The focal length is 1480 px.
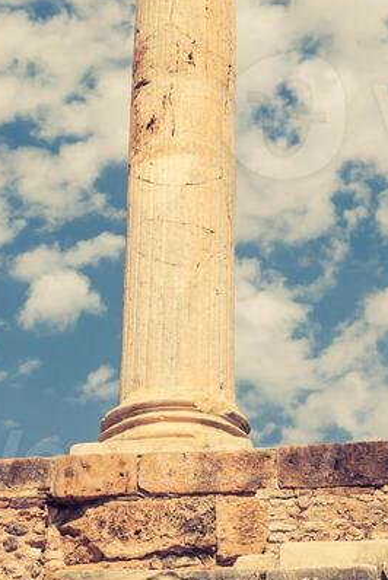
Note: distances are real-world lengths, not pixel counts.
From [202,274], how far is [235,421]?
5.65 ft

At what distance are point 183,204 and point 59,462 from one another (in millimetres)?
3465

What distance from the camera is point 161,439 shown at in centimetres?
1617

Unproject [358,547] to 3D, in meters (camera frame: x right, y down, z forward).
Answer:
(1.54, 2.41, 14.35)

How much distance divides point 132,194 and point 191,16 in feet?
8.15

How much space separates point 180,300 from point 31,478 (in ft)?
8.80

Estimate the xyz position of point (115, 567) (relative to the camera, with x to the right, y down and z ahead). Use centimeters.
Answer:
(-79, 278, 1529)

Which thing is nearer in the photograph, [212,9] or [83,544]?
[83,544]

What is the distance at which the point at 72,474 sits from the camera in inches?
621

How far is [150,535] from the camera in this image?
50.4 ft

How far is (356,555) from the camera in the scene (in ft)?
46.7

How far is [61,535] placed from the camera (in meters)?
15.6

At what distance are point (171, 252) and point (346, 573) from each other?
5054 millimetres

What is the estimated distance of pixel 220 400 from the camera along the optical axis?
16839mm

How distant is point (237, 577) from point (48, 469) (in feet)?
9.31

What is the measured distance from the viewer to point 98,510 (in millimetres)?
15577

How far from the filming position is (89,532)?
15494 mm

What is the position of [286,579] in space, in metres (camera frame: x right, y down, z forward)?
(0.82, 2.57, 13.61)

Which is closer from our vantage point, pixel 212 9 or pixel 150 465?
pixel 150 465

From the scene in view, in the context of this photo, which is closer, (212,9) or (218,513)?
(218,513)

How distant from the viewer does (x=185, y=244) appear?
678 inches
